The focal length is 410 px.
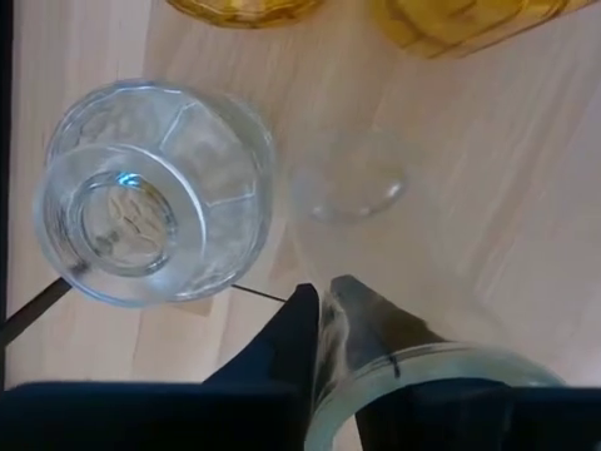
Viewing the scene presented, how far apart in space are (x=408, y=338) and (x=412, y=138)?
125 mm

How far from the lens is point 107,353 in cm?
29.0

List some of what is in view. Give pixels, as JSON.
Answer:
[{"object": "clear vase", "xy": [448, 375]}]

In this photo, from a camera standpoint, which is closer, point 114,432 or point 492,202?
point 114,432

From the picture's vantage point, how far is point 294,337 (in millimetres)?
72

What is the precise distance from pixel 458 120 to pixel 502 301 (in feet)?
0.460

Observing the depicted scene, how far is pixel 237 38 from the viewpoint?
16.8 centimetres

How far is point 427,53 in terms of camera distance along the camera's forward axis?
0.540ft

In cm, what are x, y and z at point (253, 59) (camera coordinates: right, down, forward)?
(-2.0, -7.0, 17.1)

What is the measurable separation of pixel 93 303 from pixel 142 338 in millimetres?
42

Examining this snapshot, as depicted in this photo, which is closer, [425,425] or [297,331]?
[425,425]

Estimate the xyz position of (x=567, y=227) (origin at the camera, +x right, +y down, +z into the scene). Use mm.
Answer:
(157, 1, 242)

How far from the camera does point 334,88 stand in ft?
0.570

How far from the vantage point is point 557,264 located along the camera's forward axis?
25.1 cm

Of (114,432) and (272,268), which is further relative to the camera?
(272,268)

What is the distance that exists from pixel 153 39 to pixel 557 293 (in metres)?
0.270

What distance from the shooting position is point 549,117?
174 mm

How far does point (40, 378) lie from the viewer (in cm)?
30.3
